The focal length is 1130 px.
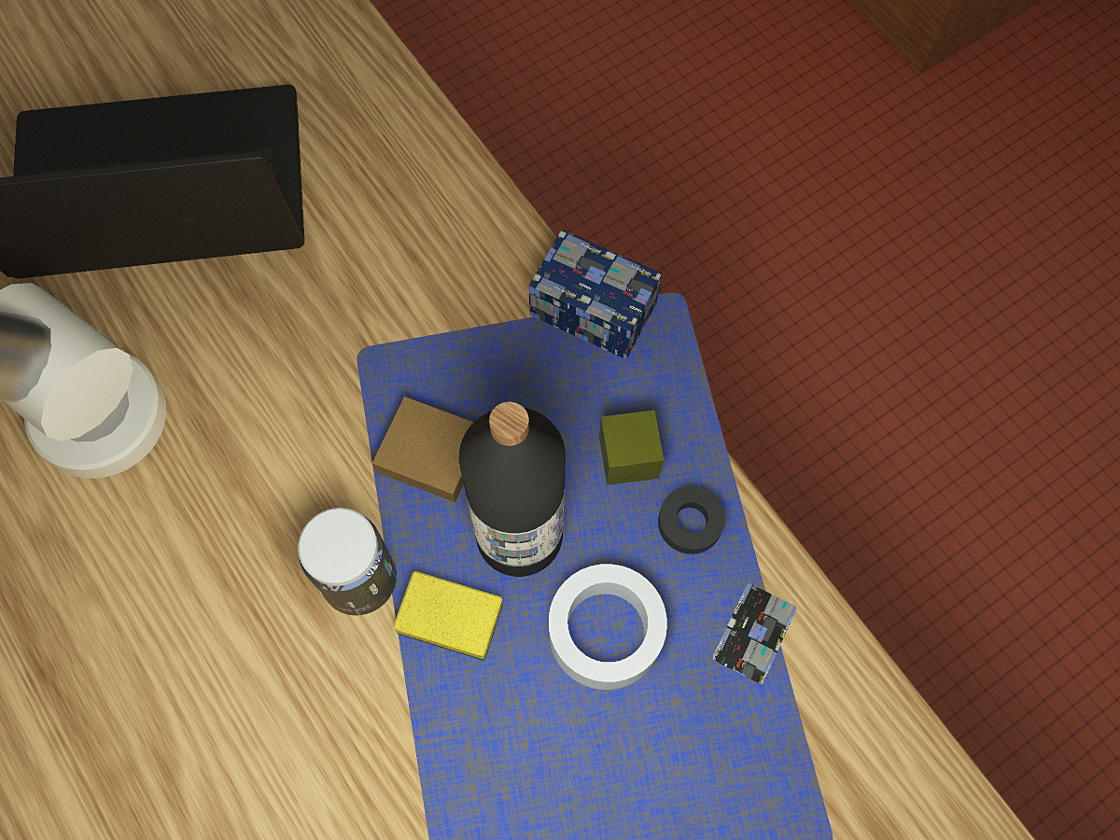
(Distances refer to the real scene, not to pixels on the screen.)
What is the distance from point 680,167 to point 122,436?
1218 millimetres

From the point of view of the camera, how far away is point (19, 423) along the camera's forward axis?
1187 mm

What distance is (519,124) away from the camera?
208.2cm

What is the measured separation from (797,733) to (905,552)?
78.4 cm

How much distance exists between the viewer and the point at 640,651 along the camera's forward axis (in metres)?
1.055

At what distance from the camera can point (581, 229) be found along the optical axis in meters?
2.000

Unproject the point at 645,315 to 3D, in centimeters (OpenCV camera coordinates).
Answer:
(9.1, -11.1, 120.5)

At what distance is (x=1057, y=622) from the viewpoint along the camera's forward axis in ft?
5.725

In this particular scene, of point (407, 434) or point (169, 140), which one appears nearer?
point (407, 434)

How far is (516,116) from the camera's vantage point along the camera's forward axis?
2.089 metres

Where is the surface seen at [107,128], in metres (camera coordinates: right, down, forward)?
(-0.525, -0.339, 1.312)

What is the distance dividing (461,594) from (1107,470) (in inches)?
48.72

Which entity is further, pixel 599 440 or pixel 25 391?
pixel 599 440

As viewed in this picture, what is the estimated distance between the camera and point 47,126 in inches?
51.66

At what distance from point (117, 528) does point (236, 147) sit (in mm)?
459

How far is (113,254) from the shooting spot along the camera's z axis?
4.005 ft

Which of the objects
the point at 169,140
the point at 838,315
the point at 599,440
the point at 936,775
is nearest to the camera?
the point at 936,775
